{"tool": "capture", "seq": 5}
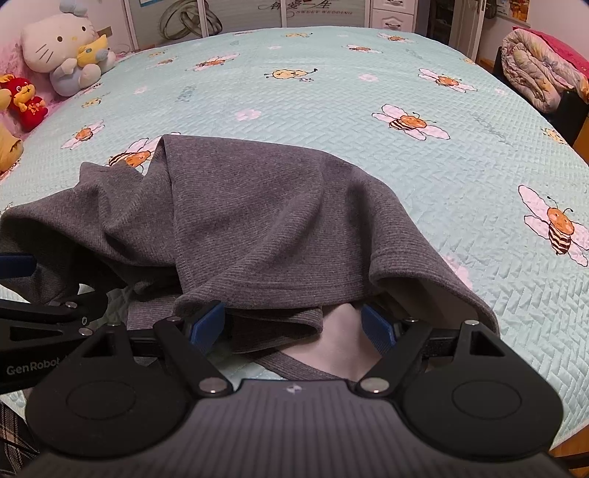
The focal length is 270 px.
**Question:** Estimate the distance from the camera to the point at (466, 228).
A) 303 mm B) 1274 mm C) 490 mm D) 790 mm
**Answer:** A) 303 mm

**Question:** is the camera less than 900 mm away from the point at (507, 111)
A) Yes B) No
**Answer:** A) Yes

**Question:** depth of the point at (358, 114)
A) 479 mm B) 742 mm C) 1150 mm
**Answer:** A) 479 mm

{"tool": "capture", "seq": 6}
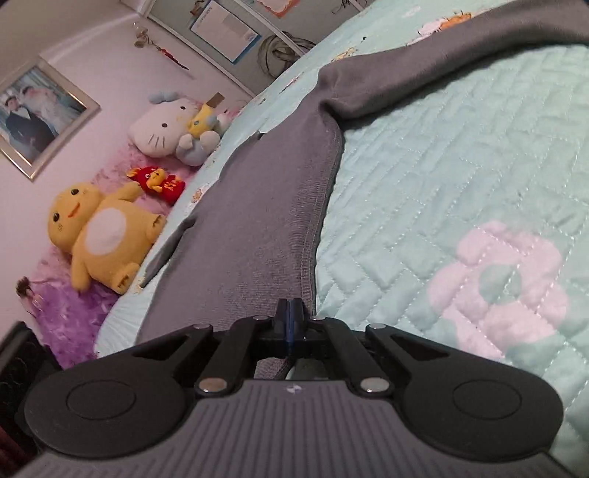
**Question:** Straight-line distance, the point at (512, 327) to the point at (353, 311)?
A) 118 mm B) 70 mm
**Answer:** B) 70 mm

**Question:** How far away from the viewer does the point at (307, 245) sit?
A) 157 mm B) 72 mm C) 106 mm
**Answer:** A) 157 mm

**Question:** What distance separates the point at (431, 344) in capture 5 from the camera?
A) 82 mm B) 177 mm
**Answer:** A) 82 mm

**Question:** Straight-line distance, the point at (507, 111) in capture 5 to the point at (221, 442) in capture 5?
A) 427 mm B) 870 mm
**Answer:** B) 870 mm

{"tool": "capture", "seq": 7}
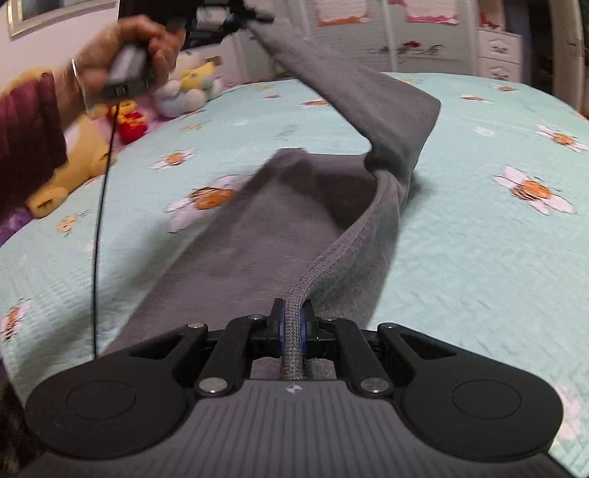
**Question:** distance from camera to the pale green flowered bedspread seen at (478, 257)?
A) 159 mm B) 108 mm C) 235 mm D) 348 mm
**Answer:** C) 235 mm

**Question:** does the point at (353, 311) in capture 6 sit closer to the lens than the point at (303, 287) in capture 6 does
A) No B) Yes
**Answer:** B) Yes

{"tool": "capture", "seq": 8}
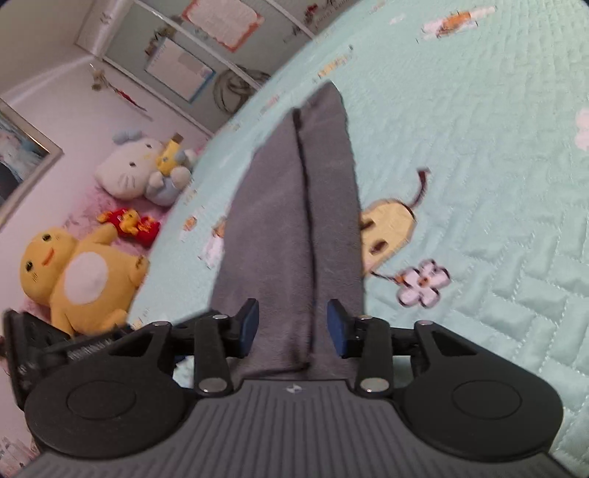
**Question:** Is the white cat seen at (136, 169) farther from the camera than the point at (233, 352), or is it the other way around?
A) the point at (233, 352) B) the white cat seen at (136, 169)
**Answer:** B) the white cat seen at (136, 169)

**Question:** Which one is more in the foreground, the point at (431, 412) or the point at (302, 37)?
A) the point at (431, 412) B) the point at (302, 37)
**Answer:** A) the point at (431, 412)

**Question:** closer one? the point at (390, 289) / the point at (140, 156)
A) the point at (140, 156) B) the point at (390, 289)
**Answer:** B) the point at (390, 289)

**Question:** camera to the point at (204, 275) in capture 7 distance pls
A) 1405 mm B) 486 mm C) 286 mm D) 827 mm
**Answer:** C) 286 mm

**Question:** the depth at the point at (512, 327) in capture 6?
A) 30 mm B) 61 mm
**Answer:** B) 61 mm

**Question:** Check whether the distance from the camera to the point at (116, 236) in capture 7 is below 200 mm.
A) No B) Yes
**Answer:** A) No

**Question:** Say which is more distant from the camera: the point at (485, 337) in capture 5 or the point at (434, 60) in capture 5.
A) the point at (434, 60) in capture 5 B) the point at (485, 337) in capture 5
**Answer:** A) the point at (434, 60) in capture 5

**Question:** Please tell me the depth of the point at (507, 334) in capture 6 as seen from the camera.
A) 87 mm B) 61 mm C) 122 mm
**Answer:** B) 61 mm

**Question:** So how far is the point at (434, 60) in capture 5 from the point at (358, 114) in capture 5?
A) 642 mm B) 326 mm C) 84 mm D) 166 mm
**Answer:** A) 642 mm

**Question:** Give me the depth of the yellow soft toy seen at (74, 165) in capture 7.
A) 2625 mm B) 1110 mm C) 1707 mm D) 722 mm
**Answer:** D) 722 mm

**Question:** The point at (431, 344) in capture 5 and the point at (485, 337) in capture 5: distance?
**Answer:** 19 mm

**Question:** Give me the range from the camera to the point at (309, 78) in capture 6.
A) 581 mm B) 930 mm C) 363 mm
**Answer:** A) 581 mm

